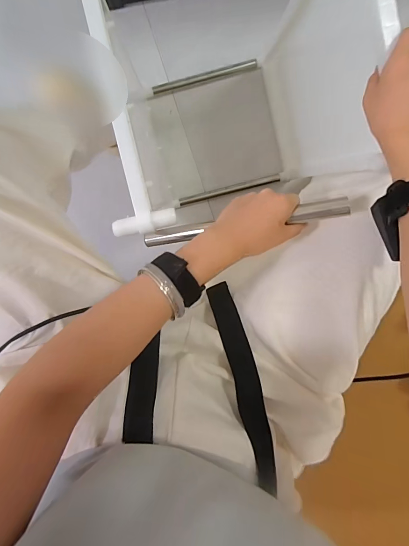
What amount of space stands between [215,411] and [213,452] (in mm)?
38

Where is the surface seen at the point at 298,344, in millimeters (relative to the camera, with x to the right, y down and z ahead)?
(108, 79, 390)

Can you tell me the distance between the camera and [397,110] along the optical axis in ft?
0.998

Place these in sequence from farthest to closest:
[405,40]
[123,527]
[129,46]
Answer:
[129,46]
[405,40]
[123,527]

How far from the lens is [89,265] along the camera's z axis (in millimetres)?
384

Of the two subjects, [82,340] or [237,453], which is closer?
[82,340]

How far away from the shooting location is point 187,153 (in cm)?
75.9

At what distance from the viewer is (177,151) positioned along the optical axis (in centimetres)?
75.0

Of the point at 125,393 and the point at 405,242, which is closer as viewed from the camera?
the point at 405,242

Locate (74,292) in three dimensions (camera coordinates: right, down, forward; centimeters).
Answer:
(-15.8, 2.1, 37.3)

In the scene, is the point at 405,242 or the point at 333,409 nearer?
the point at 405,242

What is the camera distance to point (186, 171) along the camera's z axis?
770 millimetres

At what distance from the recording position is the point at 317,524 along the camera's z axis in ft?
1.948

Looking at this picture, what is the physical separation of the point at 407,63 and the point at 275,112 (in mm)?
438

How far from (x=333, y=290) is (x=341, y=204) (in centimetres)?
10.0

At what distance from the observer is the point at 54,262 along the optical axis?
0.361 meters

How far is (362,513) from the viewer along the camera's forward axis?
574 mm

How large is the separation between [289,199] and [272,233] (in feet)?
0.150

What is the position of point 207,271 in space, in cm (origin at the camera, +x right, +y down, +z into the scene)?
(0.1, -0.4, 30.8)

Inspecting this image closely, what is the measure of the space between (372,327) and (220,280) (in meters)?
0.195

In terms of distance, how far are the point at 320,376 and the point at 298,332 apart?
58mm

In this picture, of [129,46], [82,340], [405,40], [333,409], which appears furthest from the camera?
[129,46]

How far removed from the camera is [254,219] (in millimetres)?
328
